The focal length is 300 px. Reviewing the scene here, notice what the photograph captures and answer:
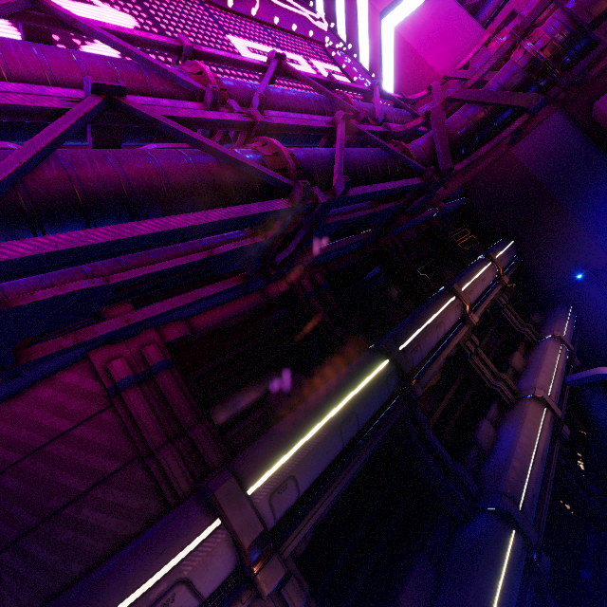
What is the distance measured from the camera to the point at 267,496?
4.84m

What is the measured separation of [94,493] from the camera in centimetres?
486

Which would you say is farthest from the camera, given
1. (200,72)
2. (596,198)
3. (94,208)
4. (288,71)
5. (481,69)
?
(596,198)

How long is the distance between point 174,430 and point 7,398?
2700 mm

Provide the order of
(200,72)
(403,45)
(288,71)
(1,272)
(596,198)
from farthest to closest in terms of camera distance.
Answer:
1. (403,45)
2. (596,198)
3. (288,71)
4. (200,72)
5. (1,272)

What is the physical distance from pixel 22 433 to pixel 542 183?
22115 millimetres

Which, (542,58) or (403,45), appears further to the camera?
(403,45)

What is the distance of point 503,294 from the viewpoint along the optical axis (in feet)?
48.6

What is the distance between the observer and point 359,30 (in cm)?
1983

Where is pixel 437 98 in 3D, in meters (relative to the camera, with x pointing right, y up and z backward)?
(5.79, 8.86, -13.10)

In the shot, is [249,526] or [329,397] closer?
[249,526]

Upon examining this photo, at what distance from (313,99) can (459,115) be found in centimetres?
494

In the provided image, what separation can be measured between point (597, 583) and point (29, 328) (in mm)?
14790

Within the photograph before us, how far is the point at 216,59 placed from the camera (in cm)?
682

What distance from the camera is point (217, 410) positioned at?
6.38 metres

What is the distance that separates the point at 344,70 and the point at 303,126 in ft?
39.2

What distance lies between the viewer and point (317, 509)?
543 cm

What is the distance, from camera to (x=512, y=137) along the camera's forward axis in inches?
406

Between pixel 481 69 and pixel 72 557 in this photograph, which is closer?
pixel 72 557

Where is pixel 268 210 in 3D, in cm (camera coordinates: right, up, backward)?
(-50, 136, -442)

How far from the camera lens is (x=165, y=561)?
402 centimetres

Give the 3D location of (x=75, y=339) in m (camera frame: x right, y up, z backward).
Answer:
(-3.27, -0.51, -4.35)

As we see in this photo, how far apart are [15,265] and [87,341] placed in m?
2.19
